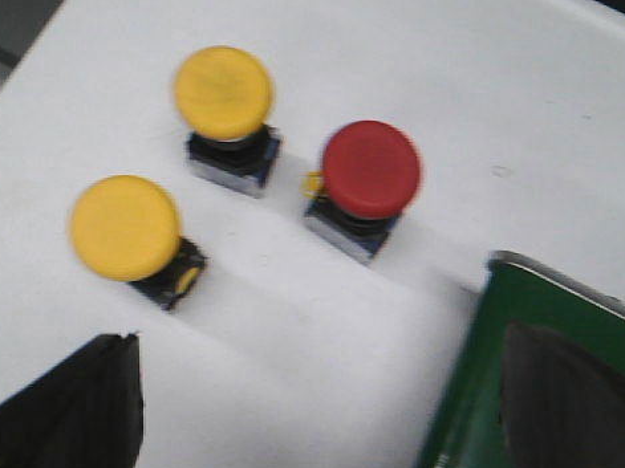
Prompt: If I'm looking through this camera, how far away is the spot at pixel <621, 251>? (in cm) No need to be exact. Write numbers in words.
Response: Thirty-one centimetres.

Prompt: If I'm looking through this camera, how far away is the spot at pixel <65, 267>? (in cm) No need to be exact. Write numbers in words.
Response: Thirty centimetres.

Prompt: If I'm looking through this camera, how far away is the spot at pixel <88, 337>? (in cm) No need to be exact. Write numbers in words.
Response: Twenty-nine centimetres.

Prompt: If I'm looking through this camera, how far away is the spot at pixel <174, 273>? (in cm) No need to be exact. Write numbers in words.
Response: Twenty-six centimetres.

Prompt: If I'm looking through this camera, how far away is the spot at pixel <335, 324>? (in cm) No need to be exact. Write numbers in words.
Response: Thirty centimetres.

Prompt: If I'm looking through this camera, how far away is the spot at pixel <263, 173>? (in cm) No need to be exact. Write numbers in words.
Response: Twenty-nine centimetres.

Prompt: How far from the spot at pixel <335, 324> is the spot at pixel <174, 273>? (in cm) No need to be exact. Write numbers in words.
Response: Eight centimetres.

